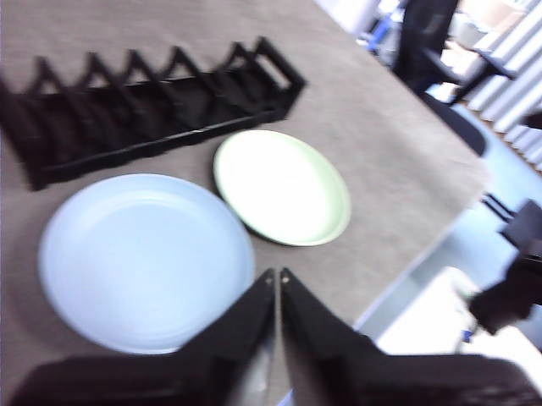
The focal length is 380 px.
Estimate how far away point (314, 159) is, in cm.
61.1
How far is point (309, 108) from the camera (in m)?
0.71
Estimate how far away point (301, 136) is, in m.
0.65
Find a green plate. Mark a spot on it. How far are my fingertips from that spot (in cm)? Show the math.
Where the fingertips would meet: at (277, 281), depth ≈ 13.3 cm
Green plate: at (286, 192), depth ≈ 54.6 cm
Forward = object depth − fingertip depth = 54.6 − 13.3 = 41.3 cm
Right of the fingertips ≈ 1.3 cm
Down from the fingertips ≈ -4.3 cm
Straight-line distance = √(forward² + right² + down²) = √(41.3² + 1.3² + (-4.3)²) = 41.5 cm
